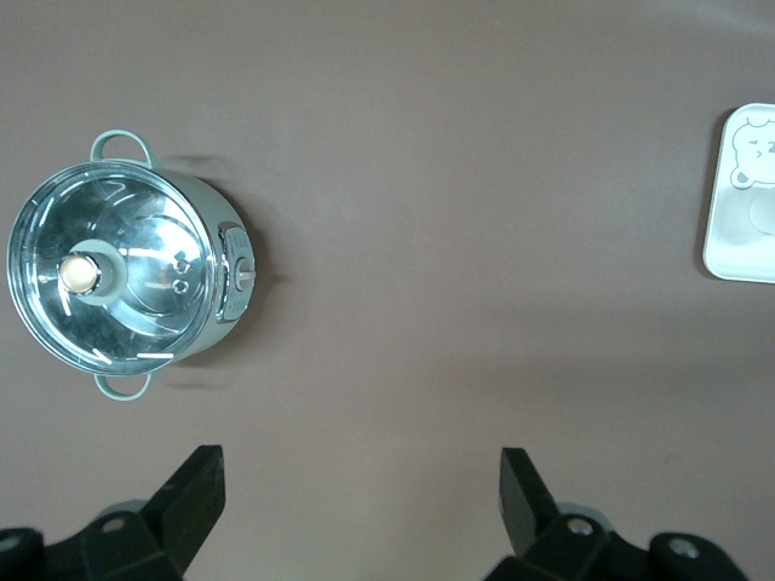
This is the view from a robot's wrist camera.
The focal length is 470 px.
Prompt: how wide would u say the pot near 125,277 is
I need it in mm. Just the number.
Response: 252

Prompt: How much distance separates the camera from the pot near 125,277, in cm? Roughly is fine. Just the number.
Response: 49

